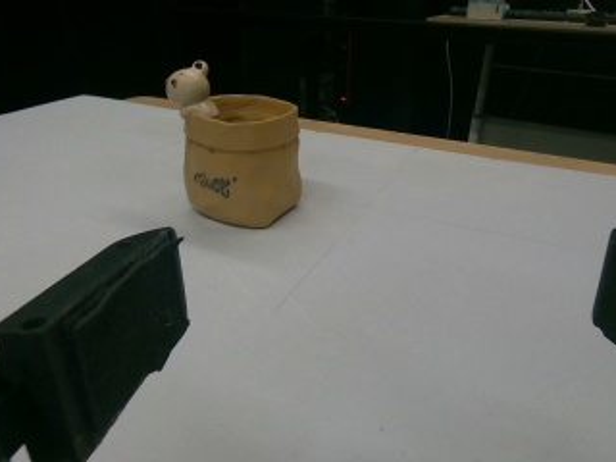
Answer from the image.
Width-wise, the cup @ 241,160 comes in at 8 centimetres.
